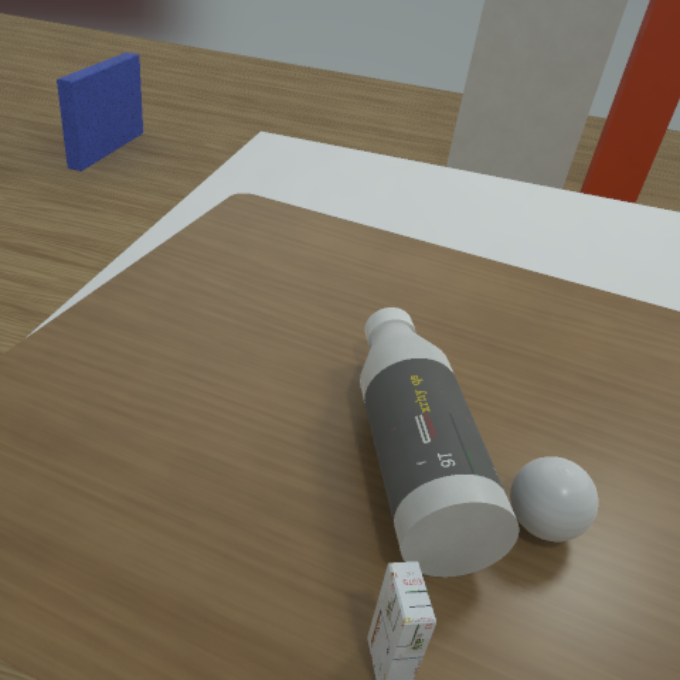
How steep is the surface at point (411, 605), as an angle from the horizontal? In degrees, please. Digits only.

0

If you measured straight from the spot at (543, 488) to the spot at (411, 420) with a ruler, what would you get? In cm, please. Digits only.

6.7

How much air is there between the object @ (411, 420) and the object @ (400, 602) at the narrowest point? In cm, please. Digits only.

2.7

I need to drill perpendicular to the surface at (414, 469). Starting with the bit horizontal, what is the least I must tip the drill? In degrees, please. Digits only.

45

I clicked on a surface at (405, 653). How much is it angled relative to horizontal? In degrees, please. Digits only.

90

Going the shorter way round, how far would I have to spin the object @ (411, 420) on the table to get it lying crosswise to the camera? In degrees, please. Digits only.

82

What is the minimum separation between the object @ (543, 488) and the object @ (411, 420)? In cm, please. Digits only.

1.1

